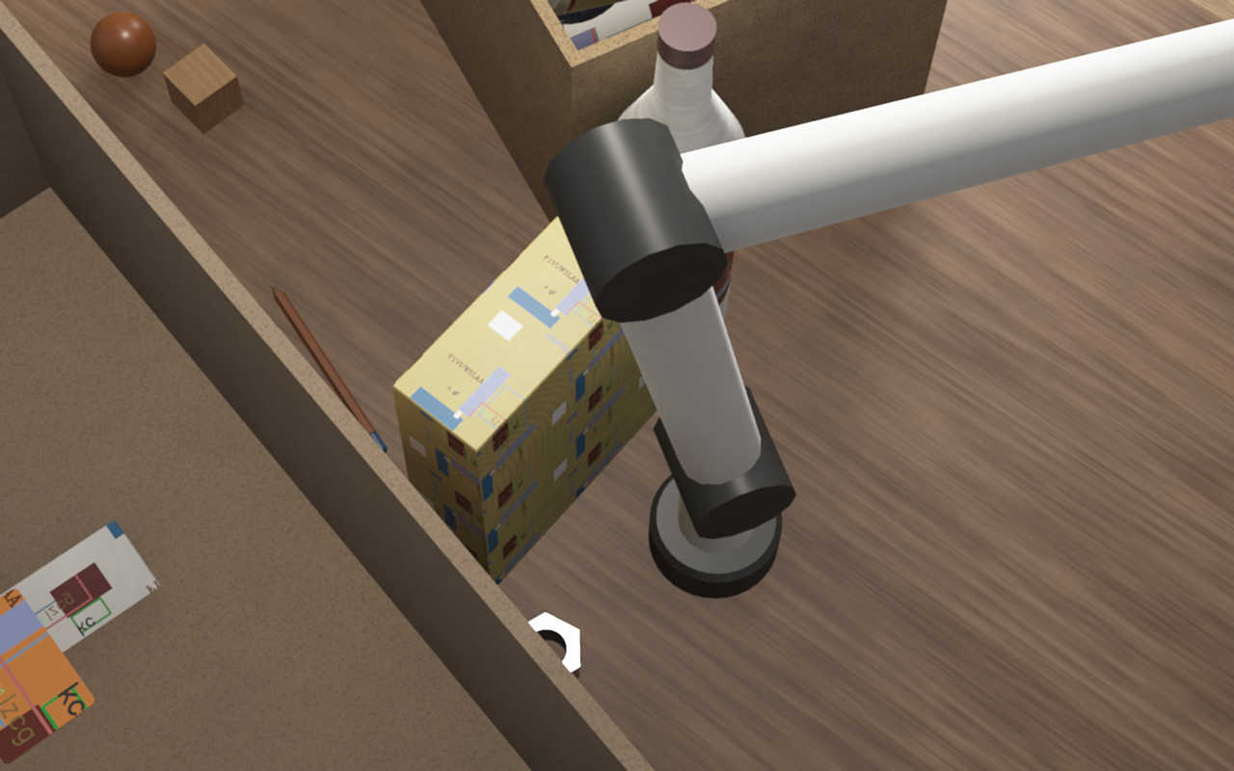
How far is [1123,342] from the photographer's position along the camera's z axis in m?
1.384

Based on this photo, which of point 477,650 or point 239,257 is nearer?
point 477,650

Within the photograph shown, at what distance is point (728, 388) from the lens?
3.553 ft

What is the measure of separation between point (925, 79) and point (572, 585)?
1.345 ft

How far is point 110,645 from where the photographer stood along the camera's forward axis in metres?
1.285

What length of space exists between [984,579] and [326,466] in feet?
1.317

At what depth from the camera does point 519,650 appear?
107.2 cm

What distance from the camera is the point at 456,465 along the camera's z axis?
3.811 feet

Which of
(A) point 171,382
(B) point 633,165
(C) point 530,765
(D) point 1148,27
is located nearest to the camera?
(B) point 633,165

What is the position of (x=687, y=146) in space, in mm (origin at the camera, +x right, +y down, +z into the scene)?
(38, -129, 1183)

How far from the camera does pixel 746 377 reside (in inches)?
53.93

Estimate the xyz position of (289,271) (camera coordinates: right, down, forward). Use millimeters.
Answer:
(-209, -73, 1398)

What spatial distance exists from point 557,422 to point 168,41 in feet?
1.496

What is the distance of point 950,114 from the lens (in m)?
0.980

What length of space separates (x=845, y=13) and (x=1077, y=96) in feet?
1.056

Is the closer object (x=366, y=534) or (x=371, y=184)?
(x=366, y=534)

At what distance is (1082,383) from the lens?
137.1 cm
